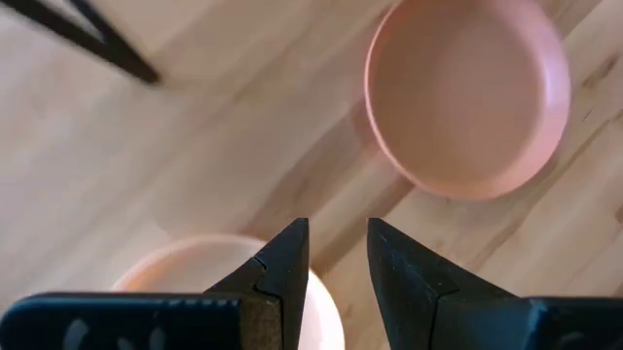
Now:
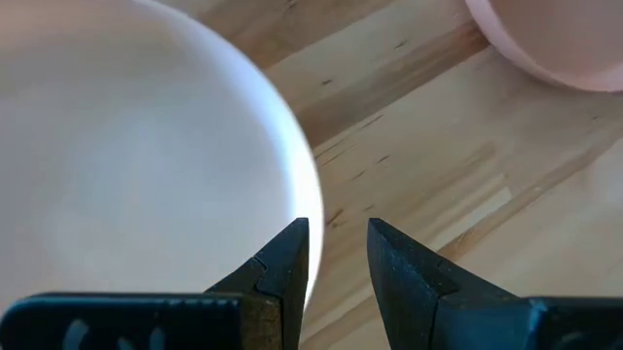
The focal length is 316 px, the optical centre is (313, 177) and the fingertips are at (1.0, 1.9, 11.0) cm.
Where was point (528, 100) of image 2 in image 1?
[454, 208]
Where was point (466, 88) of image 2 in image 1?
[412, 213]
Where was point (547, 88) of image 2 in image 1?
[459, 203]
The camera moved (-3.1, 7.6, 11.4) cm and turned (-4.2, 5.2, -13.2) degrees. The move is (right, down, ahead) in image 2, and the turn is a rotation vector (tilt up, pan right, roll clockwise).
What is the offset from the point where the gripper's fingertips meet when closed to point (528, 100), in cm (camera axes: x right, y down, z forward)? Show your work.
Match in image 1: (454, 208)
Lens distortion: small
With the camera's turn undone = (454, 208) rotated by (4.2, -5.2, 13.2) degrees = (413, 211)
Parallax in x = 413 - 528 = -115 px
Pixels from centre = 413 - 313 = 100 px
Depth = (focal length * move right - pixels from centre * move ahead) / parallax = (316 * (-3.1) - 100 * 11.4) / (-115) = (-979.6 - 1140) / (-115) = -2119.6 / (-115) = 18.4 cm
Right of the camera = (x - centre x) * depth / focal length = (528 - 313) * 18.4 / 316 = 12.5 cm
Down from the camera = (y - centre y) * depth / focal length = (100 - 177) * 18.4 / 316 = -4.5 cm
Offset = (right, down, depth) - fingertips = (12.5, -4.5, 18.4) - (1.0, 1.9, 11.0) = (11.5, -6.4, 7.4) cm
Would the fingertips close on that exact spot? no
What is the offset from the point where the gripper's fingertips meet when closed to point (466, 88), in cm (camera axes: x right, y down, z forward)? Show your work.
Match in image 1: (412, 213)
Lens distortion: small
With the camera's turn undone = (412, 213) rotated by (4.2, -5.2, 13.2) degrees = (373, 207)
Parallax in y = 207 - 88 = 119 px
Pixels from centre = 207 - 177 = 30 px
Depth = (focal length * move down - pixels from centre * move ahead) / parallax = (316 * 7.6 - 30 * 11.4) / 119 = (2401.6 - 342) / 119 = 2059.6 / 119 = 17.3 cm
Right of the camera = (x - centre x) * depth / focal length = (466 - 313) * 17.3 / 316 = 8.4 cm
Down from the camera = (y - centre y) * depth / focal length = (88 - 177) * 17.3 / 316 = -4.9 cm
Offset = (right, down, depth) - fingertips = (8.4, -4.9, 17.3) - (1.0, 1.9, 11.0) = (7.4, -6.8, 6.3) cm
Would the fingertips close on that exact spot? no
